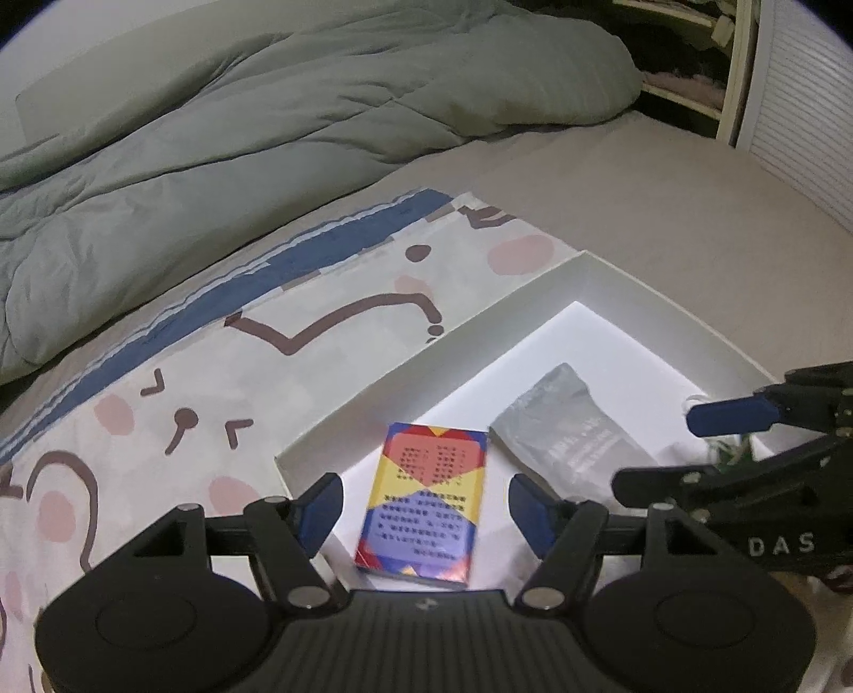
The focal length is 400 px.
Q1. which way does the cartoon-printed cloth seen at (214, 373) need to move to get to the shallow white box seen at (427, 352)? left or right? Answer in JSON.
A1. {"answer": "right"}

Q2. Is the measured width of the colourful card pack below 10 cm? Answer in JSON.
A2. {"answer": true}

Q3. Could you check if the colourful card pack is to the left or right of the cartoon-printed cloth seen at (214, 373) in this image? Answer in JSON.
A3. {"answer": "right"}

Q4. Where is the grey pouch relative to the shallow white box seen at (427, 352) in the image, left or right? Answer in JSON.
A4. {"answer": "right"}

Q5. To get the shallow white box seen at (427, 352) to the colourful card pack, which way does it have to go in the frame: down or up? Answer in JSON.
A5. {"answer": "down"}

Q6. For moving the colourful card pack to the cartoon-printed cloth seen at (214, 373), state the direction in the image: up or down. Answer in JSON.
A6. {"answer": "up"}

